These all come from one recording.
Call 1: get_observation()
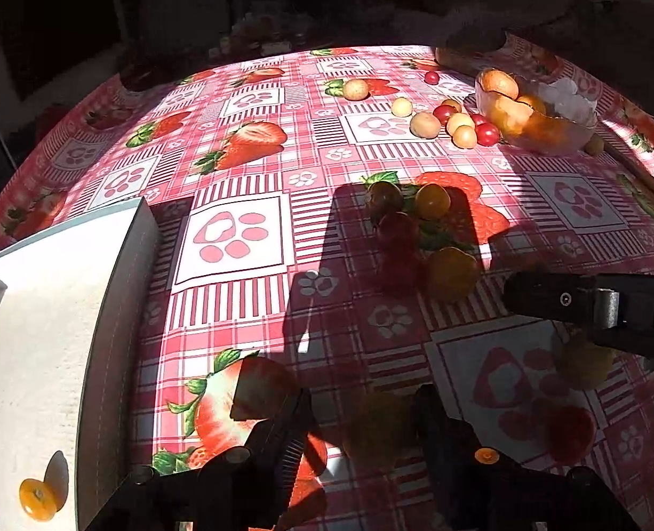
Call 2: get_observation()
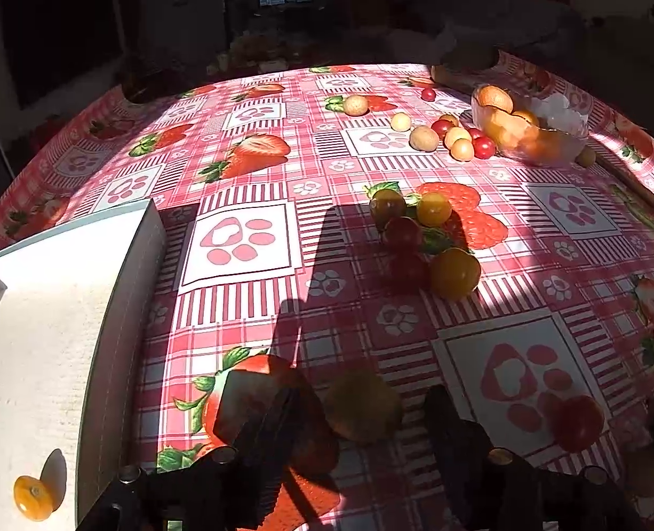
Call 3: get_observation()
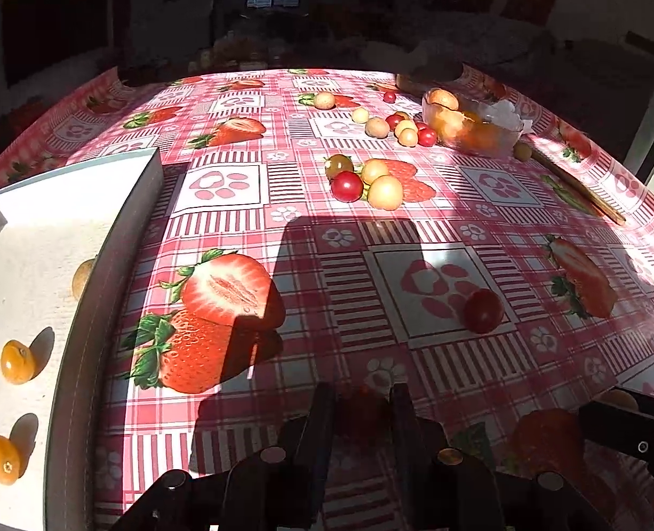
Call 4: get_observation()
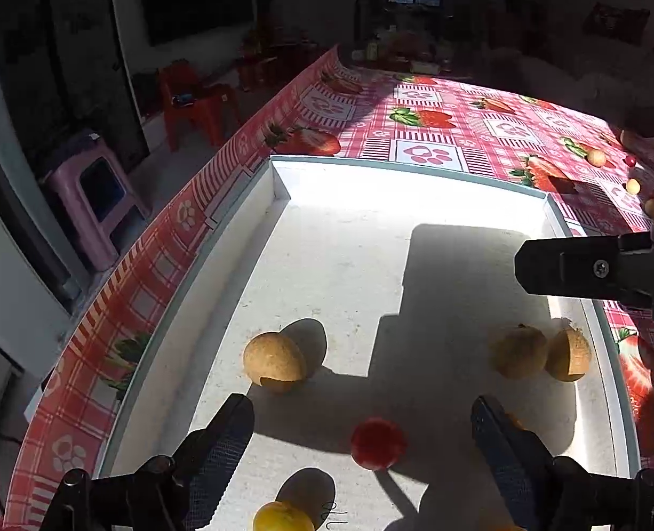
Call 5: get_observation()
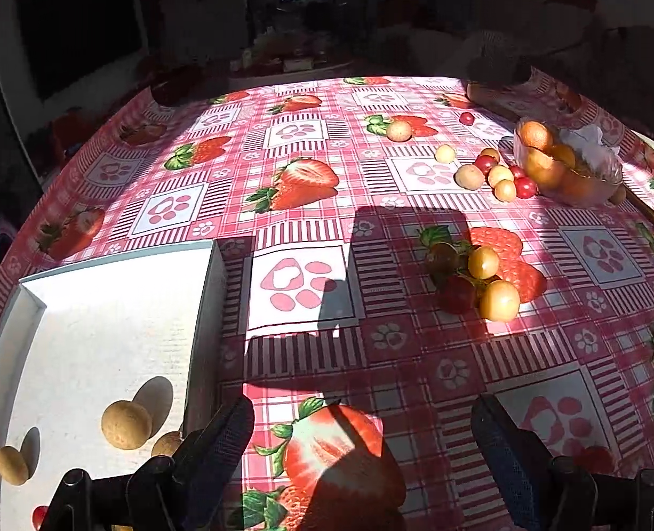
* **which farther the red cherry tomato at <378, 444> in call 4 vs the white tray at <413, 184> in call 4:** The white tray.
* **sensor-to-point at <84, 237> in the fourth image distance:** 38.6 inches.
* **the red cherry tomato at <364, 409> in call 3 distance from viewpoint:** 4.8 inches.
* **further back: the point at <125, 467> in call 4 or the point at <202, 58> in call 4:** The point at <202, 58> in call 4.
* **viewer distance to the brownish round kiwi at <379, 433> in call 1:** 4.3 inches.
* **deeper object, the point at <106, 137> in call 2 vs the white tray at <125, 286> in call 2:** The point at <106, 137> in call 2.
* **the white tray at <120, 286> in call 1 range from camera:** 5.4 inches.
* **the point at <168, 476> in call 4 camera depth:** 2.4 inches.
